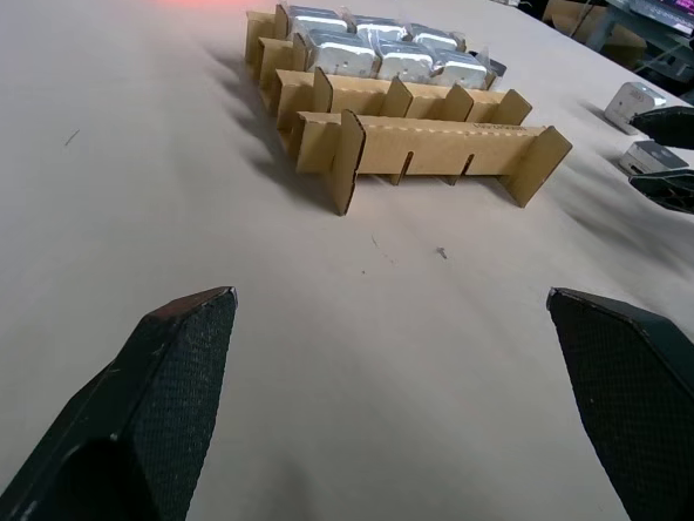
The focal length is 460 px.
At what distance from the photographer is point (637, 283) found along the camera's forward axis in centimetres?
27.9

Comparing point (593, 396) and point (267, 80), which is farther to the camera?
point (267, 80)

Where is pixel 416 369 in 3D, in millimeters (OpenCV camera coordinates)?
(28, 43, 183)

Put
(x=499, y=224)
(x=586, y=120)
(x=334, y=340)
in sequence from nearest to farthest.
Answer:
(x=334, y=340), (x=499, y=224), (x=586, y=120)

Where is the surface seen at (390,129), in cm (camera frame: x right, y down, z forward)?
(2.4, -7.1, 25.4)

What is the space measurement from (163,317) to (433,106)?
0.864ft

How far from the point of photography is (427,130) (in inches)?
10.44

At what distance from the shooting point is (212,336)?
87 mm

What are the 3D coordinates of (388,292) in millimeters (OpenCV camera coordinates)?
(19, 15, 212)

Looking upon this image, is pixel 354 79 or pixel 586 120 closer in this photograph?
pixel 354 79

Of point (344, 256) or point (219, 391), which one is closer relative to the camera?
point (219, 391)

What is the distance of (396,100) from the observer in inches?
11.23

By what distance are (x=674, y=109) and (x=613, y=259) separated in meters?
0.147

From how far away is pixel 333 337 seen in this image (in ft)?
0.601

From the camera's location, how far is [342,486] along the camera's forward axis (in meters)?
0.141

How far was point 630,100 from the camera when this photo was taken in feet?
1.469

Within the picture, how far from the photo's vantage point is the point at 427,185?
290 millimetres

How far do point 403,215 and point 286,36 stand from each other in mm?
150

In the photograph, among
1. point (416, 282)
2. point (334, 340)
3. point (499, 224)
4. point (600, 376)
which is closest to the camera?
point (600, 376)

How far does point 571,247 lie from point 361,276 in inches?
6.03

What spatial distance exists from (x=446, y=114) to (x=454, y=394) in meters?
0.197

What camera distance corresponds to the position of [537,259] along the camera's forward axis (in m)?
0.268

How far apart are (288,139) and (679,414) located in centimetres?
24.6
